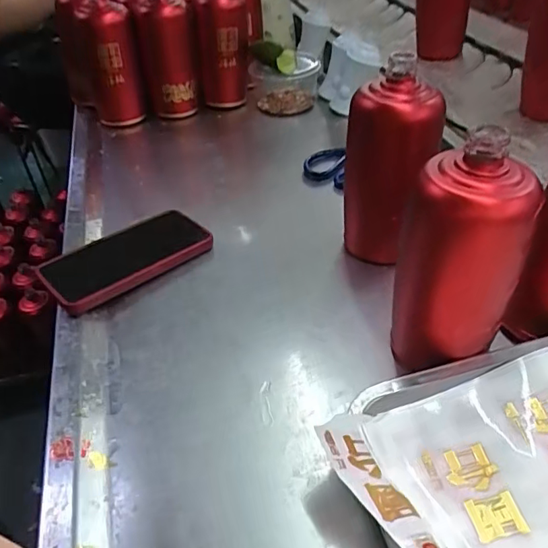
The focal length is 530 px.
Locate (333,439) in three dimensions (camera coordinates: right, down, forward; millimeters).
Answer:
(38, 105, 333)

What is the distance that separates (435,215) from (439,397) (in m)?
0.133

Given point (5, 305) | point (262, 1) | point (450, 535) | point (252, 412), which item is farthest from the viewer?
point (5, 305)

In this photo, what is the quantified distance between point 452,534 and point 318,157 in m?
0.527

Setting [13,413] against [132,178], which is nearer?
[132,178]

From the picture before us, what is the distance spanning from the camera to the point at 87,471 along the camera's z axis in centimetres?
36.7

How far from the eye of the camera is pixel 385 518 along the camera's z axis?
0.990 ft

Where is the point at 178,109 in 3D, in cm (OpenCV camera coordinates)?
(-16.0, -27.7, 88.5)

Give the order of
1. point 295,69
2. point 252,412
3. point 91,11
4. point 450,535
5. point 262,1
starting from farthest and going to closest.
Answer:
1. point 262,1
2. point 295,69
3. point 91,11
4. point 252,412
5. point 450,535

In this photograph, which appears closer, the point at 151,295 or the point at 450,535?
the point at 450,535

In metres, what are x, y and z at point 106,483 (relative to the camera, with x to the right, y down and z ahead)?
(-0.115, 0.143, 0.360)

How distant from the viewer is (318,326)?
1.569 feet

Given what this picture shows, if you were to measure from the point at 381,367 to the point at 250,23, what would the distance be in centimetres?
68.7

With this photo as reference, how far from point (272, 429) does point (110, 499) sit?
0.120 m

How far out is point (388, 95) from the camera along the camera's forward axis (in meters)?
0.457

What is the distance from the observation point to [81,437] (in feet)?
1.269

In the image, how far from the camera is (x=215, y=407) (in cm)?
40.3

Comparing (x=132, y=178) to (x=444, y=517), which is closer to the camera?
(x=444, y=517)

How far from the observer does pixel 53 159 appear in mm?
1824

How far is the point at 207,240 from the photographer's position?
1.821 feet

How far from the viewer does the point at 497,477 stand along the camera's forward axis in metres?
0.344

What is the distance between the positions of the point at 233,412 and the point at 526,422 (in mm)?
208

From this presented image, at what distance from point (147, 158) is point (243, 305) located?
0.366 m
